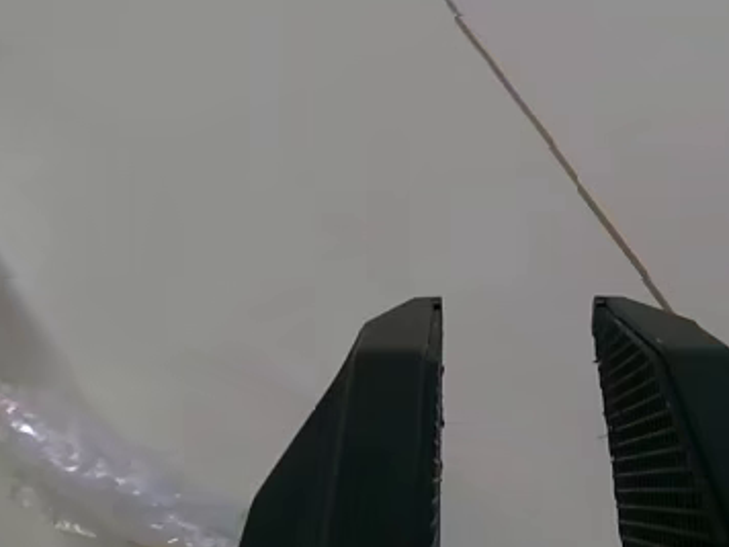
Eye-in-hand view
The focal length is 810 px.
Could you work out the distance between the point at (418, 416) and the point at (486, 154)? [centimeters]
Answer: Looks like 22.0 cm.
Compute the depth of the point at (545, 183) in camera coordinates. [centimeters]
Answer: Roughly 28.5 cm.
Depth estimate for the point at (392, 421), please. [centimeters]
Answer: Its depth is about 7.1 cm.
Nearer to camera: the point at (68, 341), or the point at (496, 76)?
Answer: The nearer one is the point at (68, 341).
